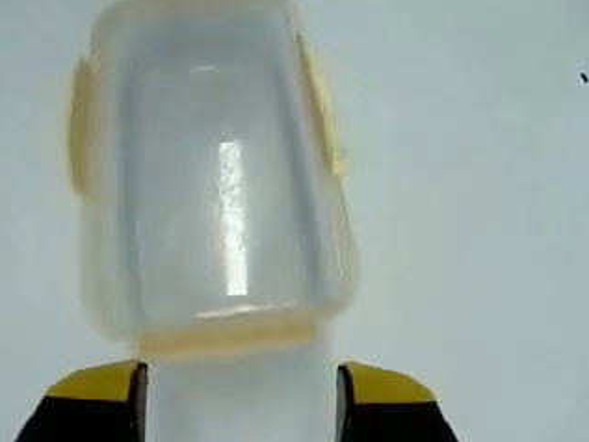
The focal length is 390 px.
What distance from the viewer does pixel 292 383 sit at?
0.205 m

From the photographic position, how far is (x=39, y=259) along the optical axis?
0.200 m

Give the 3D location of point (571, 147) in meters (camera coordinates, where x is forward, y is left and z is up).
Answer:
(0.275, -0.244, 0.054)

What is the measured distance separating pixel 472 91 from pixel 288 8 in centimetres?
15.7

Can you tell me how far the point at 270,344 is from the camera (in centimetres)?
20.9

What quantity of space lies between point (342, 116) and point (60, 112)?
193 mm

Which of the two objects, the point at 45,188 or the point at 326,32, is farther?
the point at 326,32

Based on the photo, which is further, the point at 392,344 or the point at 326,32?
the point at 326,32

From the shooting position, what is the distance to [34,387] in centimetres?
18.1

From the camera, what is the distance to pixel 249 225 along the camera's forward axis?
0.735 ft

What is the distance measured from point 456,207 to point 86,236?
233 mm

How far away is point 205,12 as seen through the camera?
0.259 m

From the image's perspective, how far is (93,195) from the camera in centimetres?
21.5

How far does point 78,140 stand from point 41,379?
155 millimetres

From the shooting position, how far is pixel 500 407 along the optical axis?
21.5 cm

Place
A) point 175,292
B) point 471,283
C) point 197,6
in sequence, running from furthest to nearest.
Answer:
point 197,6, point 471,283, point 175,292

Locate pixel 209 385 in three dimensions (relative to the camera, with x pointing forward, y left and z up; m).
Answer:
(0.199, 0.044, -0.091)

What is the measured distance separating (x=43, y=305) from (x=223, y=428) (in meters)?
0.126

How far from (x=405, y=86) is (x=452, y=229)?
0.106 meters

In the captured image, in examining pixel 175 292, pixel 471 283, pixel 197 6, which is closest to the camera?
pixel 175 292

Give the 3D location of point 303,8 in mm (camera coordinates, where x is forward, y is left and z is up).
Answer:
(271, -11, 163)

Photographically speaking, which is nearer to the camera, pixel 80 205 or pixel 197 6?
pixel 80 205

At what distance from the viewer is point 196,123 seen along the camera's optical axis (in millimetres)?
235
